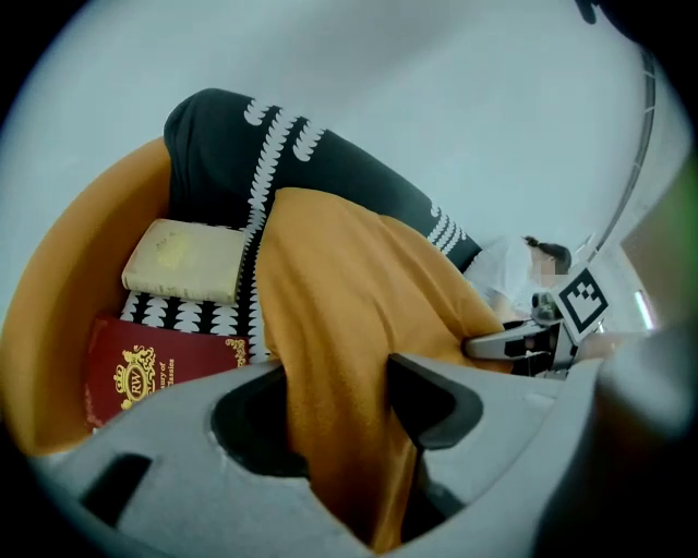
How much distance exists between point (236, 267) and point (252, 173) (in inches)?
8.72

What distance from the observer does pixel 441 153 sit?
0.397 meters

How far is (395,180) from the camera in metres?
0.443

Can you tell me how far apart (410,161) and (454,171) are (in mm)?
175

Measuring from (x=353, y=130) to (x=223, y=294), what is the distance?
0.478 metres

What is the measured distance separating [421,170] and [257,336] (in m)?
0.623

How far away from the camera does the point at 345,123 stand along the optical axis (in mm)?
322

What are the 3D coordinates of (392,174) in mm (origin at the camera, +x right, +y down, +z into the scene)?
(128, -302, 435)

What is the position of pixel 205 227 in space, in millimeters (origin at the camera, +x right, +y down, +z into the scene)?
(-308, -107, 281)

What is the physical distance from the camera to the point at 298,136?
295mm

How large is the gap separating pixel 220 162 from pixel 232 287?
28.3cm

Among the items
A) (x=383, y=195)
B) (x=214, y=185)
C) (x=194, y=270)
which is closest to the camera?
(x=194, y=270)

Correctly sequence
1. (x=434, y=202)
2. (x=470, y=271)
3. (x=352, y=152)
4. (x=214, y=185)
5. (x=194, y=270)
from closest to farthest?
(x=194, y=270)
(x=214, y=185)
(x=352, y=152)
(x=434, y=202)
(x=470, y=271)

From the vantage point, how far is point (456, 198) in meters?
0.535

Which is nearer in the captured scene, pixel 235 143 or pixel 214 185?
pixel 235 143

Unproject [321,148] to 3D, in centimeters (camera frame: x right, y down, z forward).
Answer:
(-6.5, -30.1, 32.7)

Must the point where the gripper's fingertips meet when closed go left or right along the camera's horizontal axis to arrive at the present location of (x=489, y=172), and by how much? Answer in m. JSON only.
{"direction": "right", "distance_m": 0.518}

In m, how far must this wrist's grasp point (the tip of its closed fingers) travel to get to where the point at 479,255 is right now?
0.953

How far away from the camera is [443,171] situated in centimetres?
44.8

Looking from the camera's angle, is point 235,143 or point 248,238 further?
point 248,238

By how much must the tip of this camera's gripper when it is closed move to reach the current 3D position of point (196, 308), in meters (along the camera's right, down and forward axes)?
(-0.287, 0.006, 0.127)

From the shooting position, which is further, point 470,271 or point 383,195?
point 470,271

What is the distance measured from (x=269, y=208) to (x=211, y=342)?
32.8cm

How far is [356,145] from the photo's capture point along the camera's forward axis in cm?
36.8

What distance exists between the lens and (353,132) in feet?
1.120

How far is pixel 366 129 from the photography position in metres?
0.338

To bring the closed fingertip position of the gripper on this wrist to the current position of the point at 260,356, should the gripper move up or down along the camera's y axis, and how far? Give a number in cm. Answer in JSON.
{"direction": "down", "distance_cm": 9.1}
